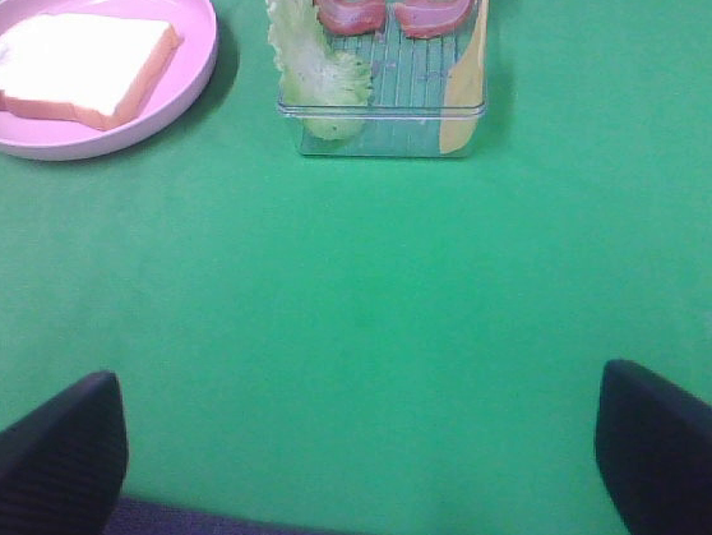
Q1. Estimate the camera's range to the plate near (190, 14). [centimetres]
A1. The plate near (190, 14) sits about 50.4 centimeters away.

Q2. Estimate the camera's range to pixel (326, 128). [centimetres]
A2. Pixel (326, 128) sits about 40.4 centimeters away.

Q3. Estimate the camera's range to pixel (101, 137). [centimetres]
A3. Pixel (101, 137) sits about 41.7 centimeters away.

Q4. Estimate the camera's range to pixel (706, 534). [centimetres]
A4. Pixel (706, 534) sits about 9.1 centimeters away.

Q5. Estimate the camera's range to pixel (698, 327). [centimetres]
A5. Pixel (698, 327) sits about 34.0 centimeters away.

